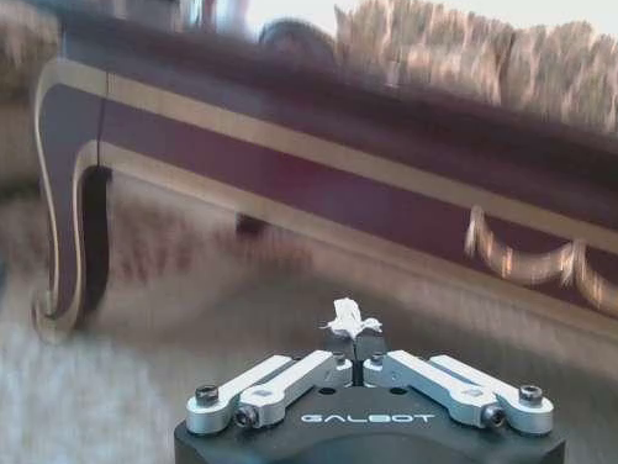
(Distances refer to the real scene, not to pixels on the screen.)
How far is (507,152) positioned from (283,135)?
0.238 metres

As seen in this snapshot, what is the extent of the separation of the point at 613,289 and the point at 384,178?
25.9 cm

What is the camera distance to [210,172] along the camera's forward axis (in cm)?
58.9

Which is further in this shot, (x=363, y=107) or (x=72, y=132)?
(x=72, y=132)

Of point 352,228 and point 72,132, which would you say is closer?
point 352,228

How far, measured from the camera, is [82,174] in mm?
652

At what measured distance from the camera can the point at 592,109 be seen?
77.89 inches

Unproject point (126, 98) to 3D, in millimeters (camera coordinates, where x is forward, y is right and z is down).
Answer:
(597, -224, -164)

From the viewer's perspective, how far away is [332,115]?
1.680 feet

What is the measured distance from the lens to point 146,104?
1.939 ft

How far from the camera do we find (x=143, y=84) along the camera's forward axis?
58.3cm

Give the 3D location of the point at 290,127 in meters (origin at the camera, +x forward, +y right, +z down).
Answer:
(0.535, -0.020, -0.115)

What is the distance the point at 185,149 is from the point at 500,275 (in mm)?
394

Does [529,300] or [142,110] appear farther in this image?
[142,110]

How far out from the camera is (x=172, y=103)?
1.893ft

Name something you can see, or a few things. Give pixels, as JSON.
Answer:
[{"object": "white scrap", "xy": [354, 311]}]

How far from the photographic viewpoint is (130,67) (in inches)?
22.95

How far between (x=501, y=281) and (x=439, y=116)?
189mm
